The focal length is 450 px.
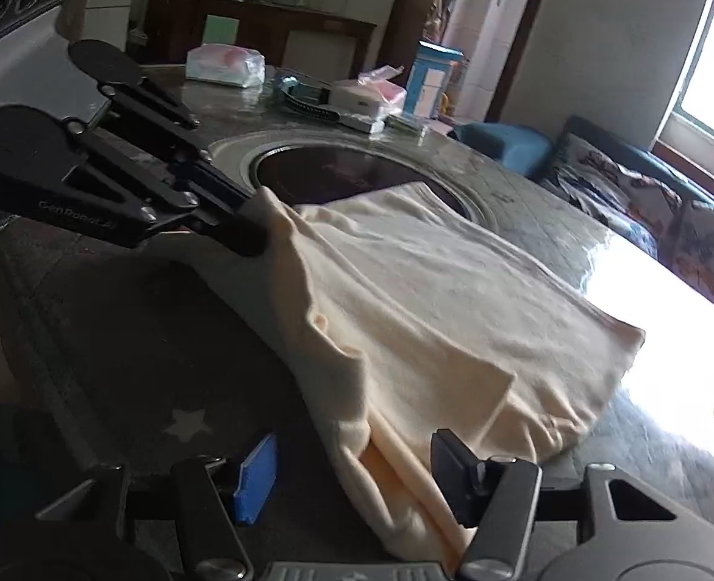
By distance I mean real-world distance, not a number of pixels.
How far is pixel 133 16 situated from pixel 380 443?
193.87 inches

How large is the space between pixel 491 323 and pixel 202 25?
4.257 m

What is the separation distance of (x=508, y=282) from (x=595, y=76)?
206.1cm

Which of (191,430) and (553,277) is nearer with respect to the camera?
(191,430)

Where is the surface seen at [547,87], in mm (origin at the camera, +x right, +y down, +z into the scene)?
(952, -1038, 1984)

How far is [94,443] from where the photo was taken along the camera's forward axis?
6.66 inches

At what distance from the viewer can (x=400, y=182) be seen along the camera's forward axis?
51.8cm

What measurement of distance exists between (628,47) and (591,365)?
214.8 cm

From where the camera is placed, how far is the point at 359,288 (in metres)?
0.292

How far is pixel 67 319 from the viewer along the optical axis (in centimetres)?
22.2

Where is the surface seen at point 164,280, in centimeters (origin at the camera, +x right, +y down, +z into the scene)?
(-12.2, -0.8, 27.0)

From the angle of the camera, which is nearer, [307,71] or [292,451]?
[292,451]

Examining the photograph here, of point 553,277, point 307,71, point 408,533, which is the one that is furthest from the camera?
point 307,71

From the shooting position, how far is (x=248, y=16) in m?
2.353

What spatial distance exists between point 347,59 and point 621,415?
2.785 m

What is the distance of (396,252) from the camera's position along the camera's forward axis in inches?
14.26

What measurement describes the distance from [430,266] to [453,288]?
30 millimetres

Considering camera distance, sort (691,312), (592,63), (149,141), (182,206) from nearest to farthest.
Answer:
(182,206) < (149,141) < (691,312) < (592,63)

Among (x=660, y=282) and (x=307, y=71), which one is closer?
(x=660, y=282)

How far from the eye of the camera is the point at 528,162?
171.1cm

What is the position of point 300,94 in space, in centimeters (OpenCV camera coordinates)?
(-9.0, -32.0, 69.0)

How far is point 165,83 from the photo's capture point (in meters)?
0.666

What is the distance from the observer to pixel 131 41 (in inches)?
142.44
